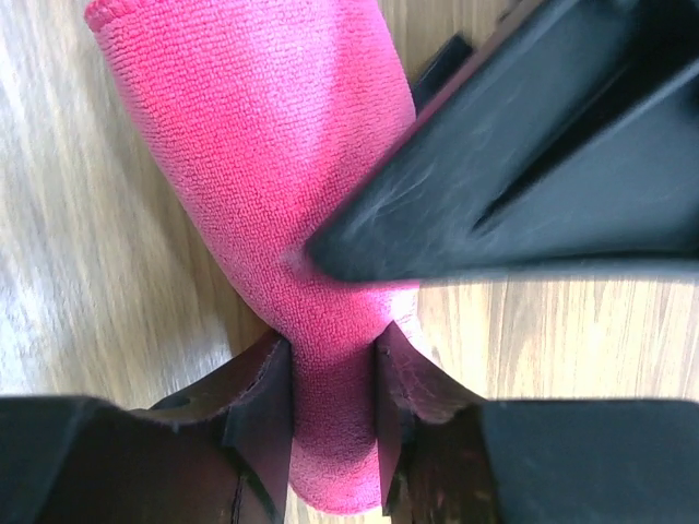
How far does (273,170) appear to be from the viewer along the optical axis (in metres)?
0.10

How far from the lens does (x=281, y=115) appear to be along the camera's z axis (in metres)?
0.10

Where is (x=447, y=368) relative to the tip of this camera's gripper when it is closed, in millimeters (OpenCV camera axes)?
(52, 31, 61)

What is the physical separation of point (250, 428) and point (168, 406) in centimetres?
1.4

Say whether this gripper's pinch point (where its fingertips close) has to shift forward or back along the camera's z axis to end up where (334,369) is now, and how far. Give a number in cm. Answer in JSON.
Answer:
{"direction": "back", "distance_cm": 2.9}

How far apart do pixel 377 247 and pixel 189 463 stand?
5.3cm

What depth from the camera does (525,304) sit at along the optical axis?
22.6cm

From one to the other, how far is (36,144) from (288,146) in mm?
76

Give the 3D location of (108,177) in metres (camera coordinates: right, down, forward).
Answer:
(-0.073, -0.026, 0.129)

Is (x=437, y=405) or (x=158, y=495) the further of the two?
(x=437, y=405)

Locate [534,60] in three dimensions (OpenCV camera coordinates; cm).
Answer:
(3.1, -3.5, 7.3)

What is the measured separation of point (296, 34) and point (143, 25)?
3.2 cm

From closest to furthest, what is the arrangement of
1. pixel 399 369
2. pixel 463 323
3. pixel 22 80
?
pixel 399 369, pixel 22 80, pixel 463 323

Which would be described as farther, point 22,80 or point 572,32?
point 22,80

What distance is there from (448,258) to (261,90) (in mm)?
55

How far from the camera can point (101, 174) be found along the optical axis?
0.419ft

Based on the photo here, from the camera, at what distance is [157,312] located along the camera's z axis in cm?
14.3

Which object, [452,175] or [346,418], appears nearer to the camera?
[452,175]

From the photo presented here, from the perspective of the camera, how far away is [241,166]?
0.329ft

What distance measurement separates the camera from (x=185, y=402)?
7.3cm

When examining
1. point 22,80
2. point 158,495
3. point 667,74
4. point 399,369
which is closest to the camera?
point 158,495

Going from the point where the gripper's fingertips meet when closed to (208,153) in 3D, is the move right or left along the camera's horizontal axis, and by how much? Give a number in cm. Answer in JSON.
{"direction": "left", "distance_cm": 2.8}

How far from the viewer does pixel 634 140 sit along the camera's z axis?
0.254 feet

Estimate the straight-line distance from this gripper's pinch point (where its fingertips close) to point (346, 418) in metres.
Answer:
0.04

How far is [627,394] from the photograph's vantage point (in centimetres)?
29.5

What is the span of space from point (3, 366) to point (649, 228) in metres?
0.17

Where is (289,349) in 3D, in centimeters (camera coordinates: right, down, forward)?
(-1.7, 2.3, 11.7)
